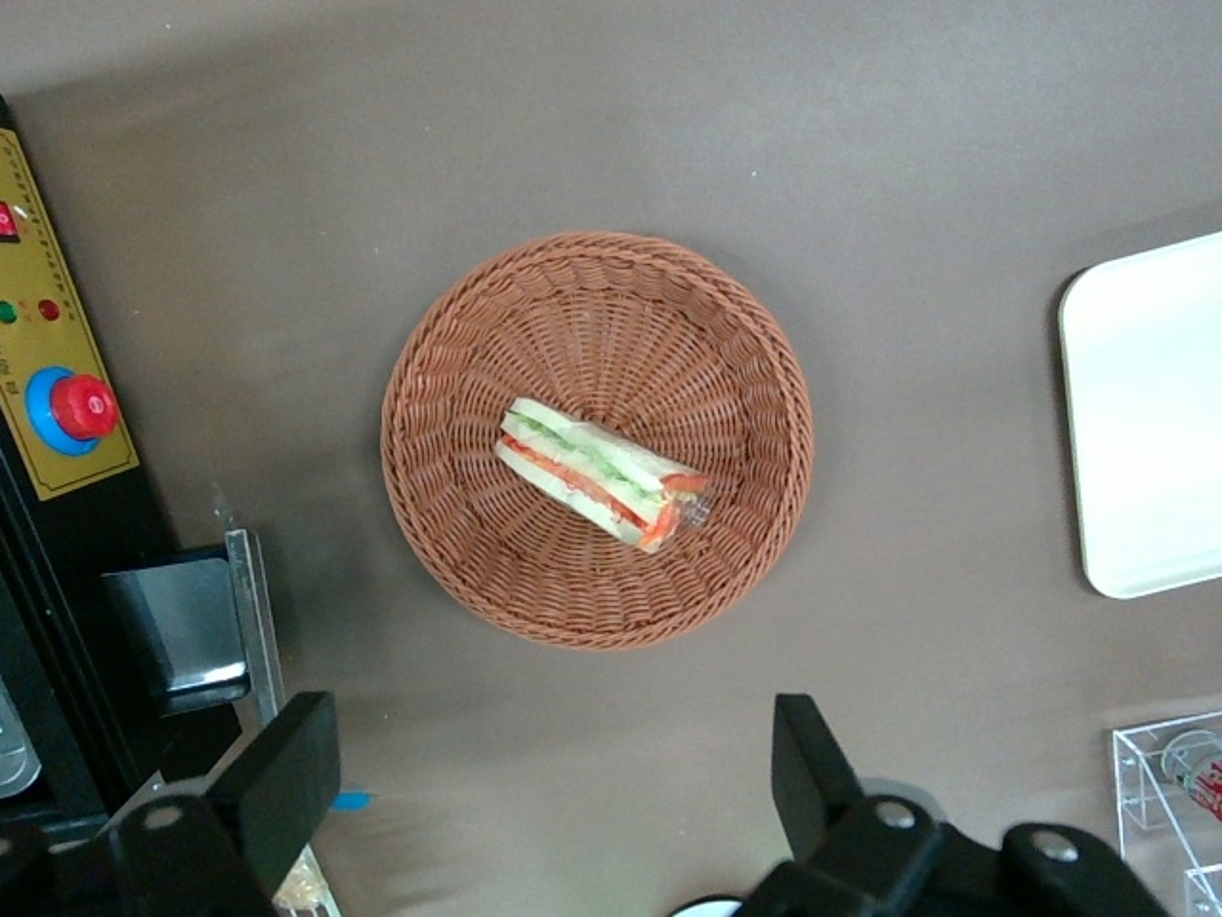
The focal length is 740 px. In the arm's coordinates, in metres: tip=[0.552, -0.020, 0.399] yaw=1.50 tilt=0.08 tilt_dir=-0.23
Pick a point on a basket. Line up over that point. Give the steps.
Basket: at (617, 329)
Going straight down, the gripper lands at: (602, 410)
Error right in the image ≈ 0.011 m
Error up in the image ≈ 0.057 m
Image right, in the arm's axes = (cos(yaw), sin(yaw)) = (cos(1.50), sin(1.50)) = (0.071, 0.997)
Image up, in the arm's axes = (-sin(yaw), cos(yaw)) = (-0.997, 0.071)
Move = error right * image right + error up * image up = 0.011 * (0.071, 0.997) + 0.057 * (-0.997, 0.071) = (-0.056, 0.015) m
Goal = tip + move = (0.552, -0.020) + (-0.056, 0.015) = (0.496, -0.005) m
Distance to move = sqrt((-0.056)^2 + 0.015^2) = 0.058 m
Lined up already (within 0.02 m)? 0.058 >= 0.02, so no
